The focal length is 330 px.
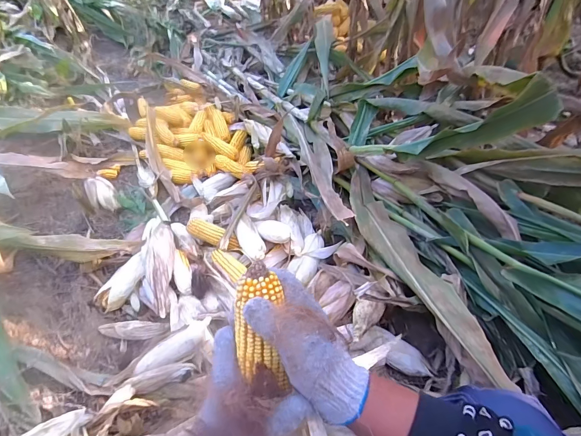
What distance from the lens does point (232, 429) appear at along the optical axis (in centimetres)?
27.9

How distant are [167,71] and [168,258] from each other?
1563mm

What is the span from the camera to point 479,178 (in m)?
0.861

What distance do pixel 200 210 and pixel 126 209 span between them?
31.2 centimetres

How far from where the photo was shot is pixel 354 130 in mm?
1123

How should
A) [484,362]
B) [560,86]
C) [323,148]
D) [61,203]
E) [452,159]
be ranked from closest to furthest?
[484,362]
[452,159]
[323,148]
[61,203]
[560,86]

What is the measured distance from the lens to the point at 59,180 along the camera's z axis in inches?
53.74

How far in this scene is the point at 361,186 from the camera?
1.035 metres

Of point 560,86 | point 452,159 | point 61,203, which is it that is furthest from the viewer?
point 560,86

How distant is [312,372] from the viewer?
0.986 ft

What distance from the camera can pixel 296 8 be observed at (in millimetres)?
1685

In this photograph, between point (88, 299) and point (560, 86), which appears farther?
point (560, 86)

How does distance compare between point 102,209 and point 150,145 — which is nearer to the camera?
point 102,209

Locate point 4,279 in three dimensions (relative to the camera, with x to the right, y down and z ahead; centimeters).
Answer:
(-83.3, 18.0, 97.6)

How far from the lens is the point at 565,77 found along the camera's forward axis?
148.0 cm

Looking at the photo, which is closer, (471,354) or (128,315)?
(471,354)

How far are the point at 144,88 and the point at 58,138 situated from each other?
660mm

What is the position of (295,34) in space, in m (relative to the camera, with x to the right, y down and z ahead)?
(0.028, -1.033, 1.886)

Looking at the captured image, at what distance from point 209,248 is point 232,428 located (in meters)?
0.822

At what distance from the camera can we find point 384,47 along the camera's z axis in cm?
126.7

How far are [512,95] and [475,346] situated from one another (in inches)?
22.76

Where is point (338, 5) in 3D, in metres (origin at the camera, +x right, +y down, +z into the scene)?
(0.294, -1.287, 2.033)

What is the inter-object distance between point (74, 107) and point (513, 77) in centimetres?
167.0
